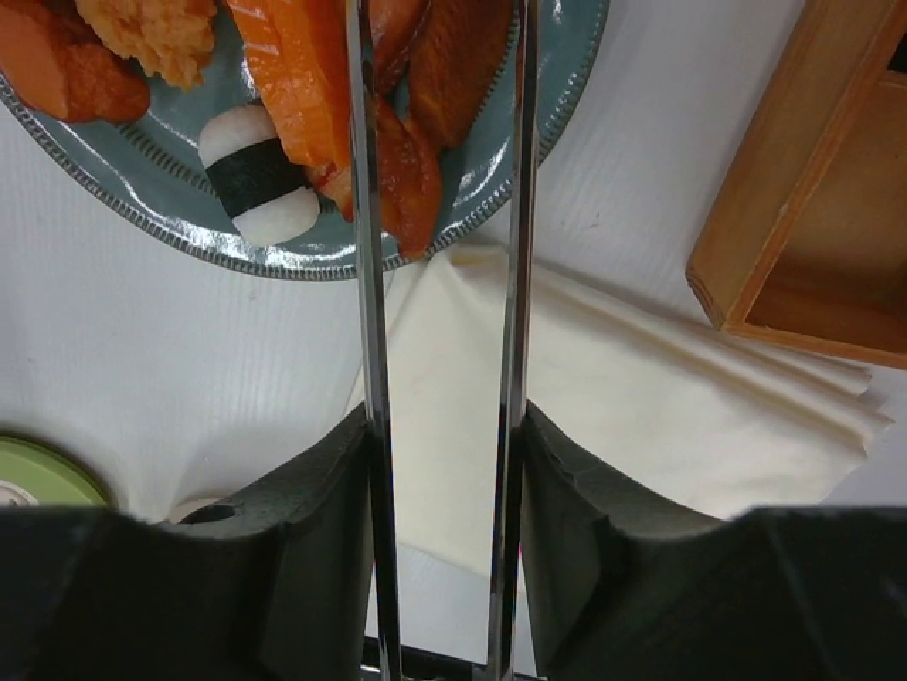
quick one: does the lime-green round lid move right or left to get to the cream cloth located at (726, 424)? -> right
If you use the black-and-white roll as a reference, is the cream cloth located at (726, 424) on the left or the right in the photo? -> right
From the black-and-white roll located at (269, 199), in which camera directions and by how much does the food located at (61, 71) lie? Left/right, up/down, forward/back please. Use centimeters. A rough figure will do. Use signs: + is left and up and forward. -> [+6, +4, -2]
